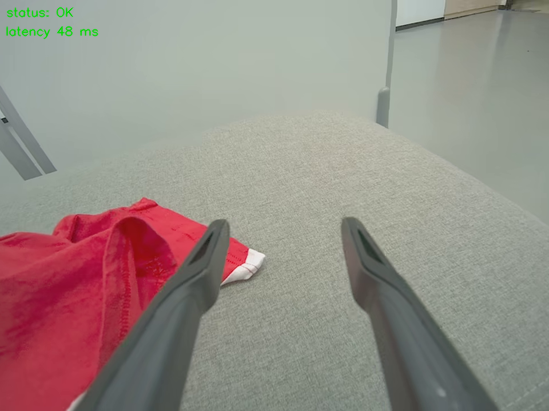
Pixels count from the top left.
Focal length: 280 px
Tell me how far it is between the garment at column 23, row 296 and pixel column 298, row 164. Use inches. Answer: around 10.4 inches
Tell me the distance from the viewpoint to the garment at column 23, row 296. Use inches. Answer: around 6.3 inches
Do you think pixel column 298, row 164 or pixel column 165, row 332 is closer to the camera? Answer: pixel column 165, row 332
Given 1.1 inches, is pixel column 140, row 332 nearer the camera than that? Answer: no
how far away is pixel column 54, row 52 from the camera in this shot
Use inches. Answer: around 22.4 inches
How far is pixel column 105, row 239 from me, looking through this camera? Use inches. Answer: around 7.3 inches
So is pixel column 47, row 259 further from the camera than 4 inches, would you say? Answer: yes
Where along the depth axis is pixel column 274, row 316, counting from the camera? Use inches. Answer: around 7.5 inches
